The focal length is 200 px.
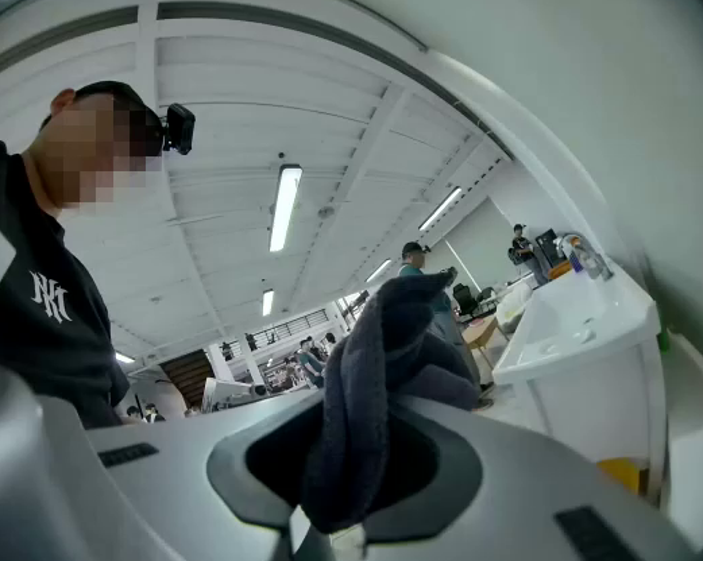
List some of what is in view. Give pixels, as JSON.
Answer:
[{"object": "cloth", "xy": [387, 348]}]

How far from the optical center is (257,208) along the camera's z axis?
2.229 metres

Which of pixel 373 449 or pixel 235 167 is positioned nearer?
pixel 373 449

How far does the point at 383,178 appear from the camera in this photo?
2890 mm

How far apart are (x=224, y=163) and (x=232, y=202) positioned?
495 millimetres

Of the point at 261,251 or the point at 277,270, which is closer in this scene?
the point at 261,251

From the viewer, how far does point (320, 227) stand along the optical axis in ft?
10.424

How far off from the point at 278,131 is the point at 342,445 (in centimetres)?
221.2

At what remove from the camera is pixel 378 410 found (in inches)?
3.04

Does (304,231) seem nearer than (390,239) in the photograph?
Yes

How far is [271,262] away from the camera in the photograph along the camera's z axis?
330.5cm

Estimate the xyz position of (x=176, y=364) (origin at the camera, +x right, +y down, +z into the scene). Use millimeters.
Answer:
(-4419, 2089, 3883)

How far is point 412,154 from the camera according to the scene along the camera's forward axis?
8.791 ft

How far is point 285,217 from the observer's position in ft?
7.026

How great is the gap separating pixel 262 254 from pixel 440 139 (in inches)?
127.78

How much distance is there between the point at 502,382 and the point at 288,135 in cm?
235.3

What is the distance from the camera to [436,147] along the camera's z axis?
273.6 centimetres

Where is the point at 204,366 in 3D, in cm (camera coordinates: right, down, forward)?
(-370.6, 213.7, 417.5)
